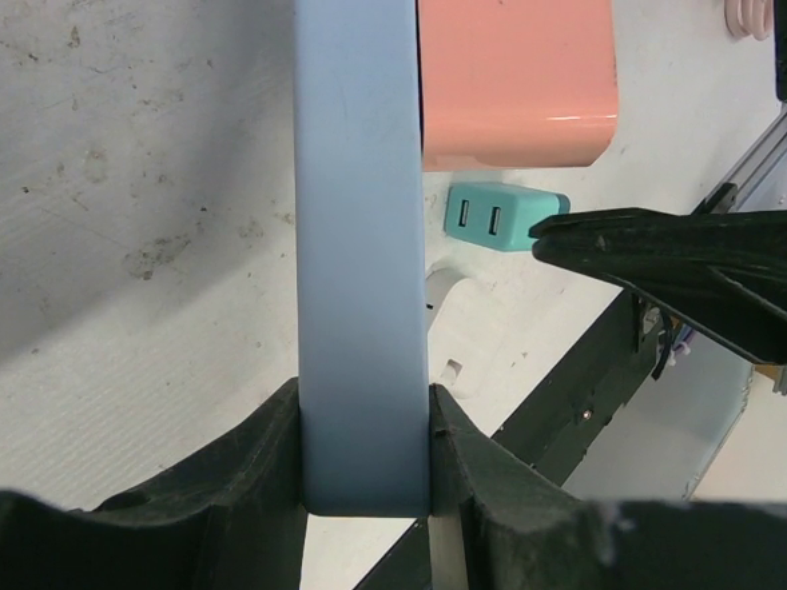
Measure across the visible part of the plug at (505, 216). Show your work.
Real span: about 2.8 cm
Edges: (500, 250), (511, 186)
Apparent span = sqrt((511 - 500)^2 + (250 - 186)^2) = 65 px
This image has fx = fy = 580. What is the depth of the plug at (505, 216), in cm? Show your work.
Distance = focal length * real span / apparent span = 580 * 2.8 / 65 = 25.0 cm
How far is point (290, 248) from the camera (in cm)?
22.0
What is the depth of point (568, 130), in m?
0.121
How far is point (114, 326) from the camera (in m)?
0.182
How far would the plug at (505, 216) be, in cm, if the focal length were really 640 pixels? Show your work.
Distance = focal length * real span / apparent span = 640 * 2.8 / 65 = 27.6 cm
